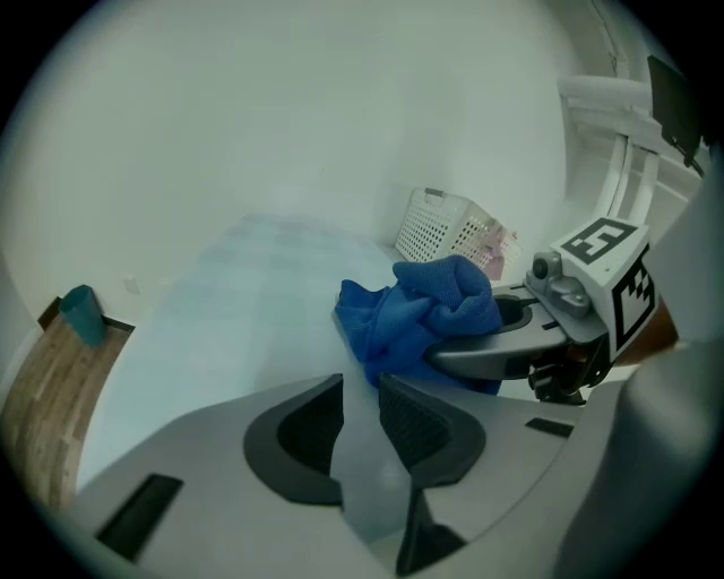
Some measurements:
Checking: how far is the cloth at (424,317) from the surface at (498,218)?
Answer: ~831 mm
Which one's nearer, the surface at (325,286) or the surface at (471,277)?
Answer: the surface at (471,277)
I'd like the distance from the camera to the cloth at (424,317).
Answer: ~122 mm
